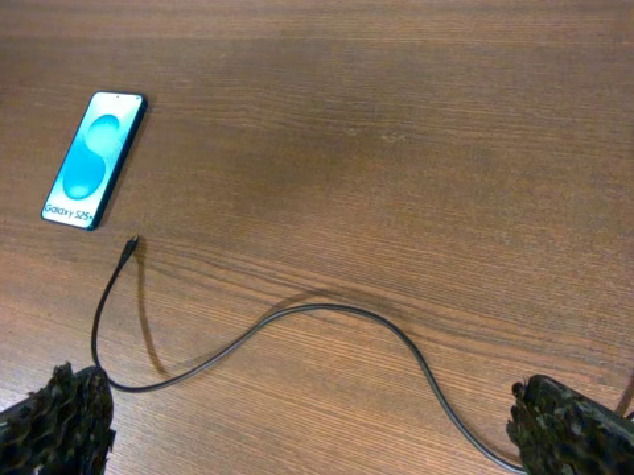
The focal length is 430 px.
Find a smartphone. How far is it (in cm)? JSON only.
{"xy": [83, 184], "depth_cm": 45.2}
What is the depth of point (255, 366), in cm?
35.4
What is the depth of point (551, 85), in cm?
36.3
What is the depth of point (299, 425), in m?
0.33
